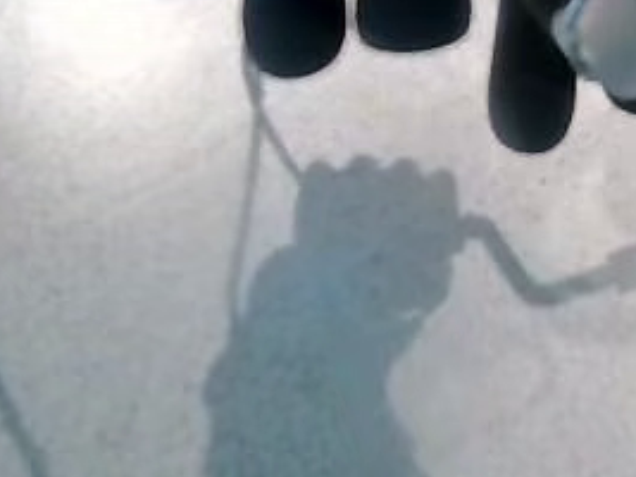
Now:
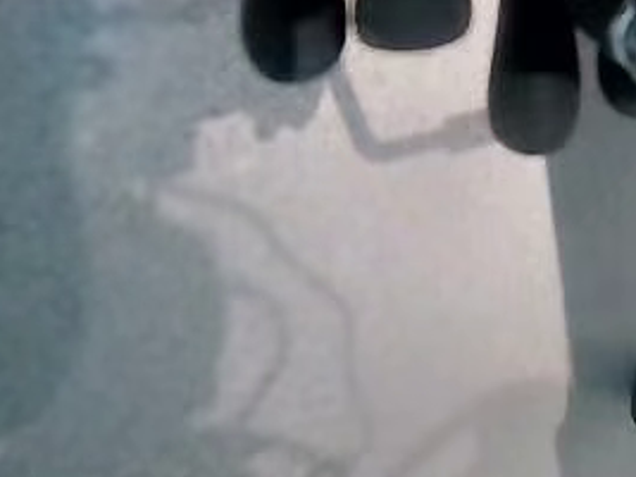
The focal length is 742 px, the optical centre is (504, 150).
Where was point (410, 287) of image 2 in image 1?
[598, 451]
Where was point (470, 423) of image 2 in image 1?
out of view
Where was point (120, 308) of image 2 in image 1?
out of view
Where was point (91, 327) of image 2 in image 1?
out of view
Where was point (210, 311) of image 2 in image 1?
out of view
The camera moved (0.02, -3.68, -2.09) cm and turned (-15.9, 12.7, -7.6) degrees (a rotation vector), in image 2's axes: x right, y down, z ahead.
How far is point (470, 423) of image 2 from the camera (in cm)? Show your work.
Match in image 1: out of view, so can't triangulate
Estimated depth ≈ 46.3 cm
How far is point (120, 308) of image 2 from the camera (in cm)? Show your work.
Match in image 1: out of view, so can't triangulate
Estimated depth ≈ 35.2 cm
